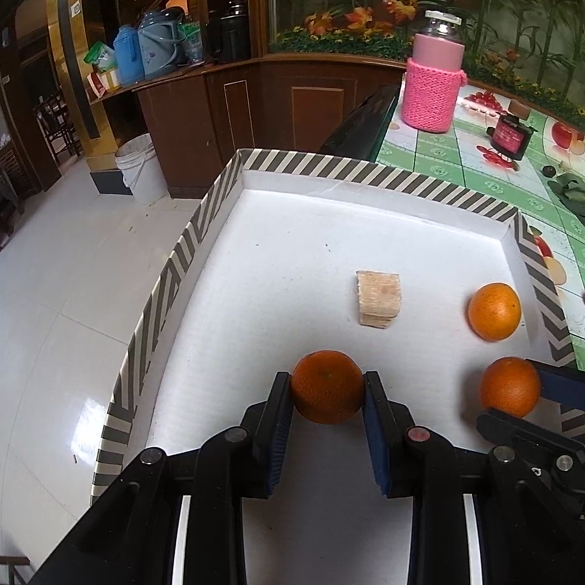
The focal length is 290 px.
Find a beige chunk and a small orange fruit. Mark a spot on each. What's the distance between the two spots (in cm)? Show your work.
Beige chunk: pixel (380, 295), depth ≈ 13.8 cm
Small orange fruit: pixel (494, 310), depth ≈ 13.9 cm
Difference across the image ≈ 6.7 cm
Depth difference = 13.9 − 13.8 = 0.1 cm
Total distance = √(difference across the image² + depth difference²) = √(6.7² + 0.1²) = 6.7 cm
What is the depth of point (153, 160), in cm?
121.8
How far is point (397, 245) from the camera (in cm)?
18.9
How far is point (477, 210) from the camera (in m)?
0.193
